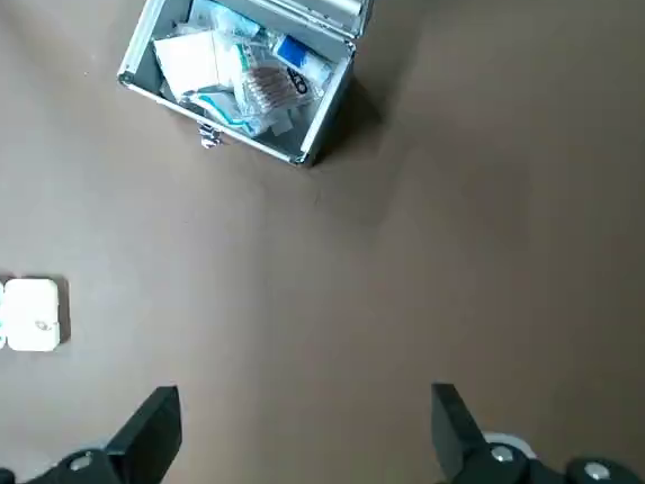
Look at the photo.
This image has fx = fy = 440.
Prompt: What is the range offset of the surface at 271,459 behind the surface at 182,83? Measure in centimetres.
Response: 12.3 centimetres.

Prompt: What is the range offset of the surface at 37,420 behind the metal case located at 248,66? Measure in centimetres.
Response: 12.8 centimetres.

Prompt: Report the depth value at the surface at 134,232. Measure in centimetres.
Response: 66.2 centimetres.

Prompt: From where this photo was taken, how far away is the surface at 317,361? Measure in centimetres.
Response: 67.0 centimetres.

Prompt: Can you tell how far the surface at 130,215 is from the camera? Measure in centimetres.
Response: 66.0 centimetres.

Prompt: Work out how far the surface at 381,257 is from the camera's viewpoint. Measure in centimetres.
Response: 64.8 centimetres.

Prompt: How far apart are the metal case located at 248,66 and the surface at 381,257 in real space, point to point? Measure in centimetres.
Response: 32.3 centimetres.

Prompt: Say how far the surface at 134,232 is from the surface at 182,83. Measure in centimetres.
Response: 23.7 centimetres.

